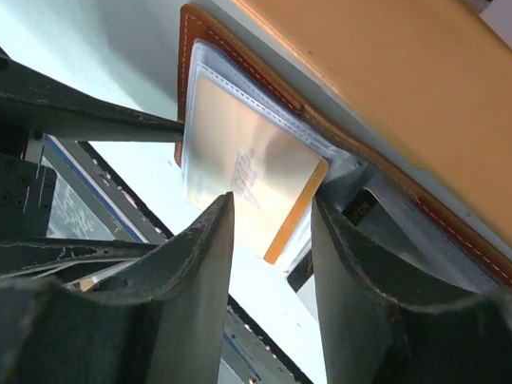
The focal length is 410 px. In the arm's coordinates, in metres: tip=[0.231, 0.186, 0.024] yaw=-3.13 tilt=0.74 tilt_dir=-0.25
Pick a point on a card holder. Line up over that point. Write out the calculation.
Card holder: at (200, 28)
Where the gripper would land: (279, 195)
Offset right in the image: about -0.041 m
Offset up in the image: about 0.050 m
Image right, in the arm's axes = (cos(yaw), sin(yaw)) = (cos(-3.13), sin(-3.13)) = (-1.000, -0.012)
Image up, in the arm's axes = (-sin(yaw), cos(yaw)) = (0.012, -1.000)
Move = offset right * image right + offset up * image up = -0.041 * (-1.000, -0.012) + 0.050 * (0.012, -1.000) = (0.042, -0.050) m
Goal = tip + move = (0.231, 0.186) + (0.042, -0.050) = (0.273, 0.136) m
Length of the move = sqrt(0.042^2 + (-0.050)^2) = 0.065 m
Already lined up (within 0.02 m)? 0.065 >= 0.02, so no
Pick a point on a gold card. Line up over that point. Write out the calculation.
Gold card: at (246, 158)
Where the gripper would land: (279, 195)
Offset right in the image: about -0.016 m
Offset up in the image: about 0.010 m
Image right, in the arm's axes = (cos(yaw), sin(yaw)) = (cos(-3.13), sin(-3.13)) = (-1.000, -0.012)
Image up, in the arm's axes = (-sin(yaw), cos(yaw)) = (0.012, -1.000)
Move = offset right * image right + offset up * image up = -0.016 * (-1.000, -0.012) + 0.010 * (0.012, -1.000) = (0.016, -0.010) m
Goal = tip + move = (0.231, 0.186) + (0.016, -0.010) = (0.247, 0.176) m
Length of the move = sqrt(0.016^2 + (-0.010)^2) = 0.019 m
Already lined up (within 0.02 m)? 0.019 < 0.02, so yes
